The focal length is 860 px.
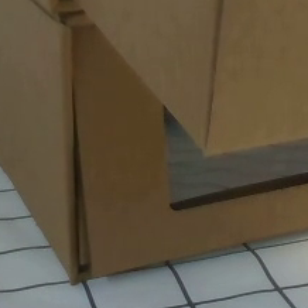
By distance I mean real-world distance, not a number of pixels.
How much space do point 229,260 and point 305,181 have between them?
6.1 centimetres

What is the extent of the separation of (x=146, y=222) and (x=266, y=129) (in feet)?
0.576

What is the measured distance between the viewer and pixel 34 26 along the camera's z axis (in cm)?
42.5

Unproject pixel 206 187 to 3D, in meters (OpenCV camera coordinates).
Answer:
(0.028, 0.017, 0.451)

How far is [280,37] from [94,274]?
0.708 feet

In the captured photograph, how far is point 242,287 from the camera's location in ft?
1.447

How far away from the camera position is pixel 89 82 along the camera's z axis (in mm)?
396

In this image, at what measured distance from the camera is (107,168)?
417mm

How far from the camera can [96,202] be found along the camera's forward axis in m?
0.422

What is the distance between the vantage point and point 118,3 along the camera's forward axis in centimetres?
32.4

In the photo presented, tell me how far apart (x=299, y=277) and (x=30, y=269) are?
14.4 cm

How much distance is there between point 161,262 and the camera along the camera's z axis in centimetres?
46.5

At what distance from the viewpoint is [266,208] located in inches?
18.42

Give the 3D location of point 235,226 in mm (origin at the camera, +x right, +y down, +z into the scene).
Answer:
(44, 39, 464)

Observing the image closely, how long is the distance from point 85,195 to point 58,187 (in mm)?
23

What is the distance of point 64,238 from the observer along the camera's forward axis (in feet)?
1.458

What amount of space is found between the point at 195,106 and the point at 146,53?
0.041m

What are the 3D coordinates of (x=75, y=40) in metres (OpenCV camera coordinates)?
(-0.035, -0.050, 0.388)
